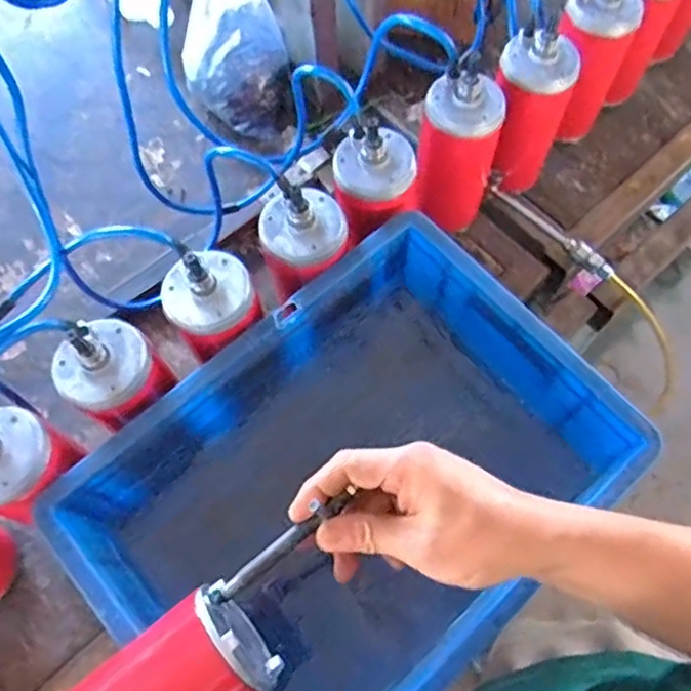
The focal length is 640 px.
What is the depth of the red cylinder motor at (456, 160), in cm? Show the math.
Opposite edges: (475, 69), (435, 222)
Physical size: about 16.4 cm
Apparent size = sqrt((475 - 435)^2 + (222 - 69)^2) = 158 px
Distance = focal length * physical size / apparent size = 640 * 16.4 / 158 = 66.4 cm
